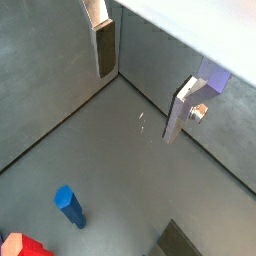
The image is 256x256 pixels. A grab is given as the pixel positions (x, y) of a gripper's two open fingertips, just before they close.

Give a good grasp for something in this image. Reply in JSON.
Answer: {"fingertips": [[57, 223], [82, 191]]}

